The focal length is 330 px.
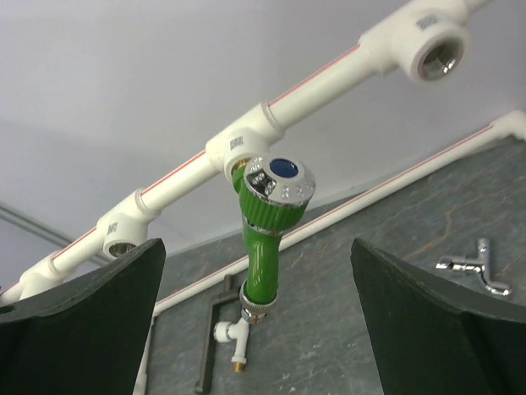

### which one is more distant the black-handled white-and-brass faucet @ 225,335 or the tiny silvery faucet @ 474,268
the black-handled white-and-brass faucet

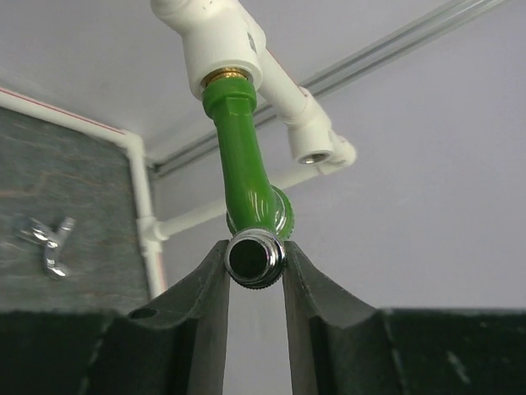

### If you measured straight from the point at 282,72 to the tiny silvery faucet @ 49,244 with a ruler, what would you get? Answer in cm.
38.1 cm

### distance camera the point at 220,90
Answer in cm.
16.5 cm

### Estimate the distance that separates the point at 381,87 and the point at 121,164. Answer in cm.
47.4 cm

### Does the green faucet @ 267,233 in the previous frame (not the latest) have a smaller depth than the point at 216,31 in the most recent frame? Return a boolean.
false

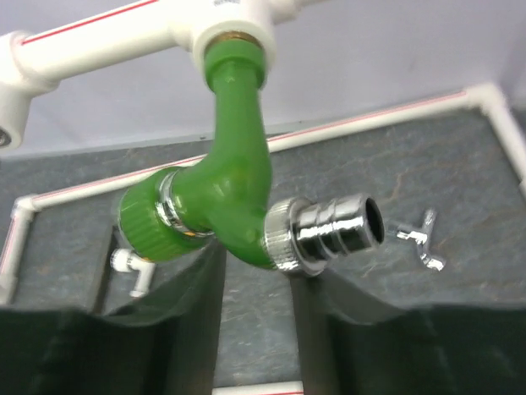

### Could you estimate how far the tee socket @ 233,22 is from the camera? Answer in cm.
13.3 cm

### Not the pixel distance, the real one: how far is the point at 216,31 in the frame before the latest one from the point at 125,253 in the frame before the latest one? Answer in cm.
46.8 cm

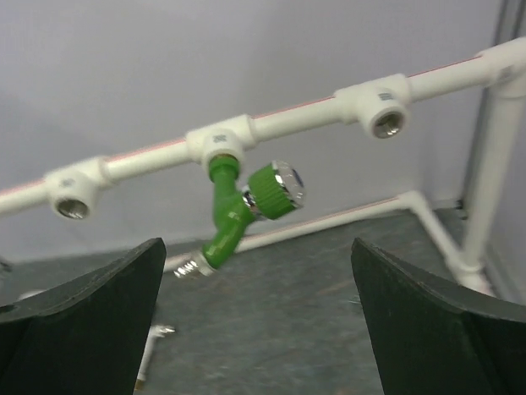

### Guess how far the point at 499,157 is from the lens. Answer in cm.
35.9 cm

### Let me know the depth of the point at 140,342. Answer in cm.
12.0 cm

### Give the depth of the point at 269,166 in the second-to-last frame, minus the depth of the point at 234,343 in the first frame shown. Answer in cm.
-52.7 cm

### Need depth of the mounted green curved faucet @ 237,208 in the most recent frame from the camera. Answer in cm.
23.2 cm

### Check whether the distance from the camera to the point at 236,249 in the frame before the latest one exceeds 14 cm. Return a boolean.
false

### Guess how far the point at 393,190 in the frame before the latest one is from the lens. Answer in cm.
49.8 cm

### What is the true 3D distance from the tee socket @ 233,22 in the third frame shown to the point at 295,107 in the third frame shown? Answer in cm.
47.1 cm

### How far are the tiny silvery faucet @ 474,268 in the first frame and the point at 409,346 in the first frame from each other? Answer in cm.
44.4 cm

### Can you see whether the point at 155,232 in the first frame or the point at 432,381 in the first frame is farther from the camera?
the point at 155,232 in the first frame

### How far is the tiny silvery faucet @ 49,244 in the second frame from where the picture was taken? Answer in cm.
42.5 cm

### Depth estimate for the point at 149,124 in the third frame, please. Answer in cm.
66.1 cm

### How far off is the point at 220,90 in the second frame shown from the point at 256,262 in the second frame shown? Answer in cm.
9.2 cm

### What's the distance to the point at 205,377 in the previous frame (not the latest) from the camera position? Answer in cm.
9.5 cm

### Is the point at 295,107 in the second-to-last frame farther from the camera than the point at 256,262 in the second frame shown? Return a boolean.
true

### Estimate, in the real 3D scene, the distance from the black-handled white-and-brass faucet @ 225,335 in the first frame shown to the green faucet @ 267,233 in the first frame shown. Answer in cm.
52.0 cm

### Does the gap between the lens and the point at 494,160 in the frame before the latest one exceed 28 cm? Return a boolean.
true

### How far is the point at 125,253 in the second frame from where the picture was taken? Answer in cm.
54.3 cm

